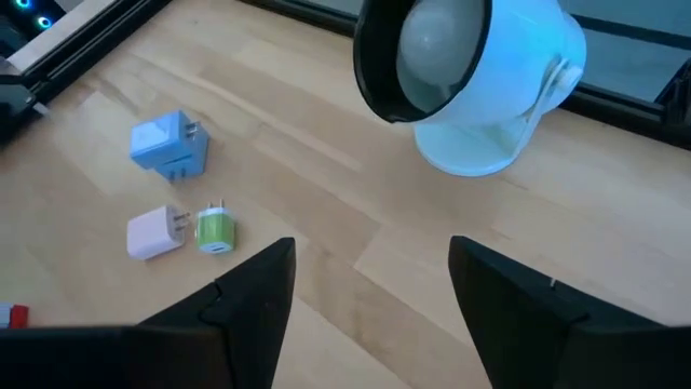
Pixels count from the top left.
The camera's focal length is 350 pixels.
<question>Please find the distance between the white adapter at (157,227) and the gripper's fingertips. Roughly is fine.</question>
<answer>roughly 296 mm</answer>
